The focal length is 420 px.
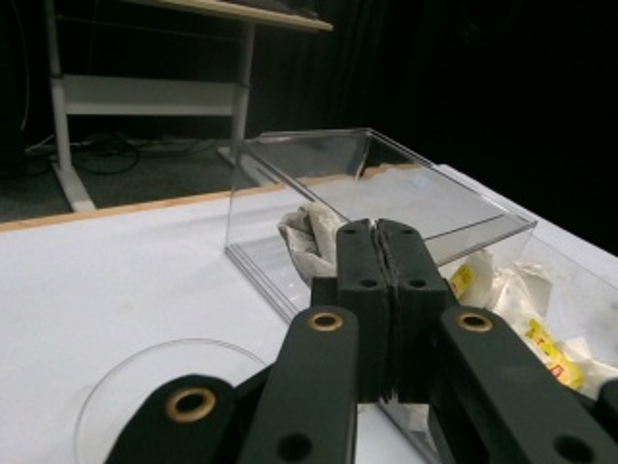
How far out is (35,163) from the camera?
1.620 meters

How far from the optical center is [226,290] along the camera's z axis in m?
0.339

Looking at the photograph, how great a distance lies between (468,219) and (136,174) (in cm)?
160.8

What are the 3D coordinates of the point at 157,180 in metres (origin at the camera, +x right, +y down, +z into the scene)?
(-0.604, -0.205, 1.706)

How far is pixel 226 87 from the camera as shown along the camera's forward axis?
70.90 inches

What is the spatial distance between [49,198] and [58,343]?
4.577 ft

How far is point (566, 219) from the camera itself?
0.971 m

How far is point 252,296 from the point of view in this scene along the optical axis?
0.339 meters

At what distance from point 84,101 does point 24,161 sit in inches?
11.12

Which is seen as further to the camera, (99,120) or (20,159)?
(99,120)

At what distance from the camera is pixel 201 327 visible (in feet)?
0.990

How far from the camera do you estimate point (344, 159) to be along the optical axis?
41.0 centimetres

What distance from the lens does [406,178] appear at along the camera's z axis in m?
0.390

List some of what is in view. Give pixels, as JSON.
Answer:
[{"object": "packet", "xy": [306, 236]}]

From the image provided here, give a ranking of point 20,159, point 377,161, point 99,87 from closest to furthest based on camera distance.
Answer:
1. point 377,161
2. point 20,159
3. point 99,87

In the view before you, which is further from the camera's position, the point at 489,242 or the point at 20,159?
the point at 20,159

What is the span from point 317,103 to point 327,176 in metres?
2.029

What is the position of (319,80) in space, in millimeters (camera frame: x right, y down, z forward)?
(61, -821, 2258)
